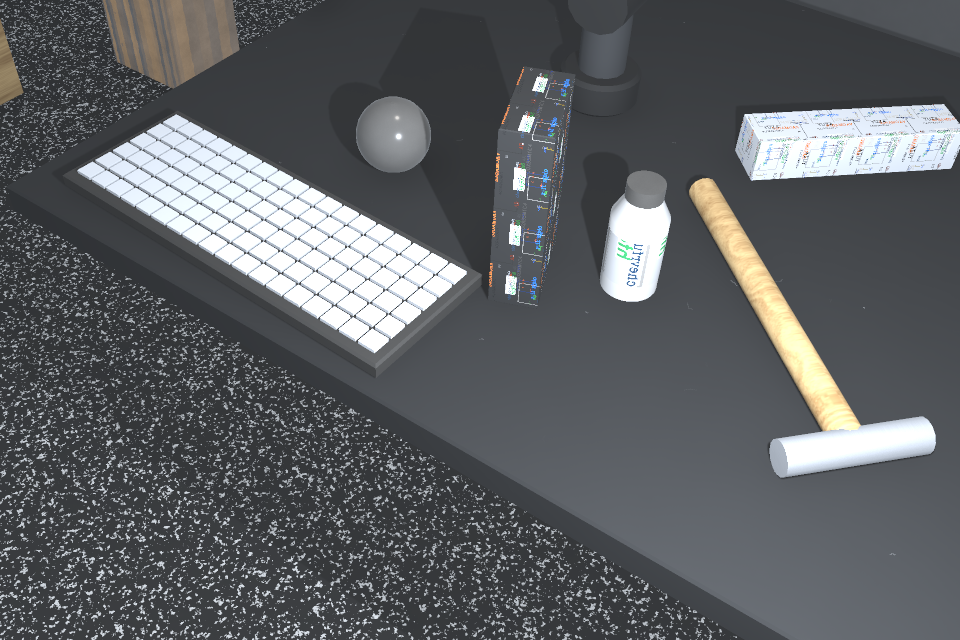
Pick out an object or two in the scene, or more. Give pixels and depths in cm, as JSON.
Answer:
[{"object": "hammer", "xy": [805, 365], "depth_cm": 75.5}, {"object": "ball", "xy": [393, 134], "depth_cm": 88.9}]

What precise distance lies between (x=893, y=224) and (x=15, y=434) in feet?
4.493

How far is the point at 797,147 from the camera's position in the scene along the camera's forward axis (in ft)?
3.046

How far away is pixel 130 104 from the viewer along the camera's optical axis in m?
2.331

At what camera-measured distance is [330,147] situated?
3.152 feet

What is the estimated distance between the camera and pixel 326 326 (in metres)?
0.778

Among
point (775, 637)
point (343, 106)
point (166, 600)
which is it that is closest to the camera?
point (775, 637)

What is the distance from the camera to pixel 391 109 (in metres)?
0.892

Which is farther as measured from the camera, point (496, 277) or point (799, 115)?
point (799, 115)

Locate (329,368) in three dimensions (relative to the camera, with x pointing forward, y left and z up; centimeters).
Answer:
(76.7, 11.1, -3.6)

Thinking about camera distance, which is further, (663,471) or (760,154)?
(760,154)

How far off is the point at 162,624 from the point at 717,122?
3.315ft

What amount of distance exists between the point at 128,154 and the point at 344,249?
231mm

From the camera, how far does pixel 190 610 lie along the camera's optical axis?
4.790ft

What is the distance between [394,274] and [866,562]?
1.310 ft

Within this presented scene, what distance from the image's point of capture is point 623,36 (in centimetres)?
96.9

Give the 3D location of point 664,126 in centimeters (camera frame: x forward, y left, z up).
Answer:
(100.6, -17.9, 18.8)

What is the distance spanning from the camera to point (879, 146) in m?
0.941
